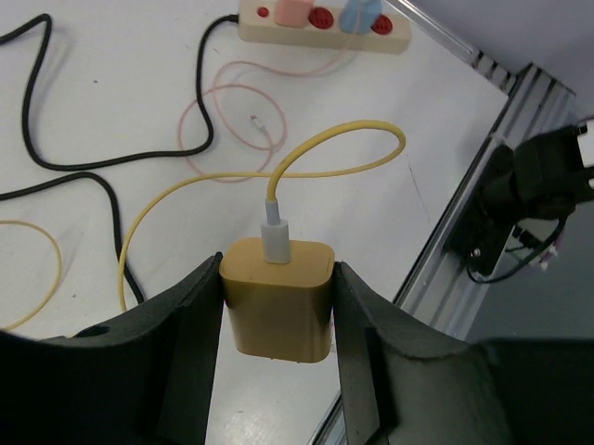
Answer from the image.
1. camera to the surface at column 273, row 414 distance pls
37.1 cm
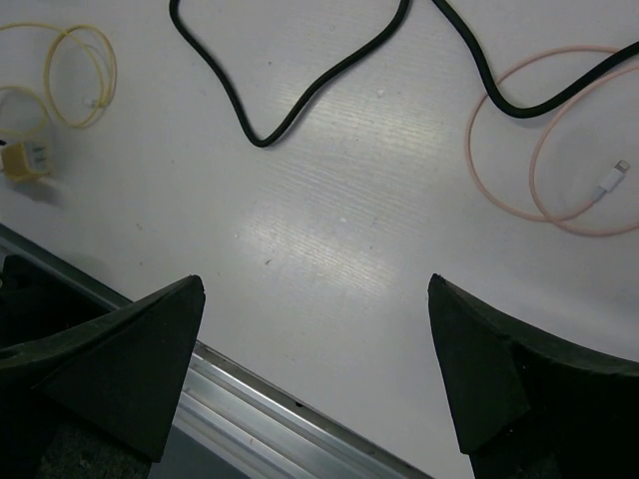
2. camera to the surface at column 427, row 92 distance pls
30.0 cm
